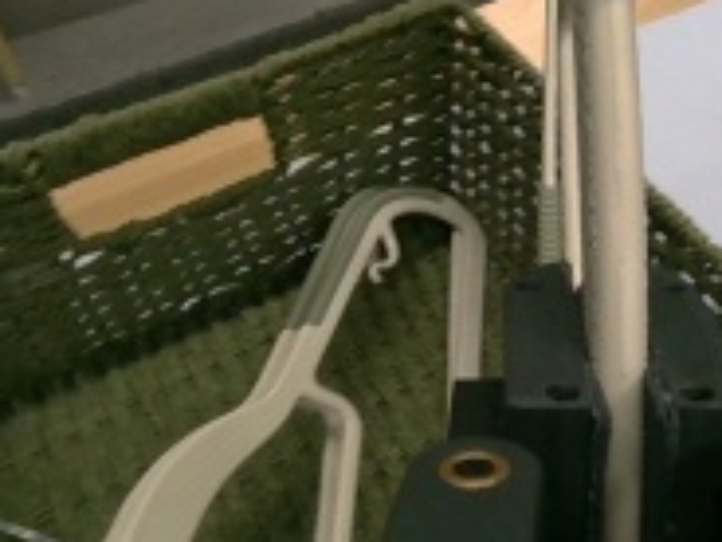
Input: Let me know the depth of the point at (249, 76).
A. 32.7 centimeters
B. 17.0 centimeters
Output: A
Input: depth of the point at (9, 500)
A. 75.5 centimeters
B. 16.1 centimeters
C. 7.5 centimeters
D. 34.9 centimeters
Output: D
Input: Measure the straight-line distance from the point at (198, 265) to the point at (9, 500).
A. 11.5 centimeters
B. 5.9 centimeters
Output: A
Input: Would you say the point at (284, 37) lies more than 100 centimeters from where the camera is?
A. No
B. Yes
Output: B
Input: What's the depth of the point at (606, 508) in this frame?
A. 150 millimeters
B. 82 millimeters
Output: B
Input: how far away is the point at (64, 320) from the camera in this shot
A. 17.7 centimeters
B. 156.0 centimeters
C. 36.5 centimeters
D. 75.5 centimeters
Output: C
